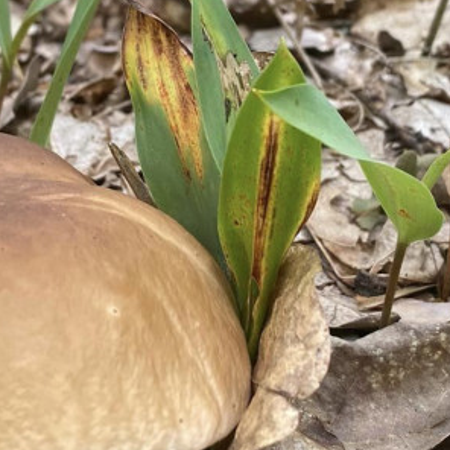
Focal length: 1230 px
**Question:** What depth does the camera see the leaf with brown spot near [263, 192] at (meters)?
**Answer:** 0.28

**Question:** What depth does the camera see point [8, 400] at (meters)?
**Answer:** 0.23

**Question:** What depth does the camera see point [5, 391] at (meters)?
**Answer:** 0.23

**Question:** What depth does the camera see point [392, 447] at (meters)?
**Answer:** 0.29

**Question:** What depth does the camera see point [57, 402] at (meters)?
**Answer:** 0.23

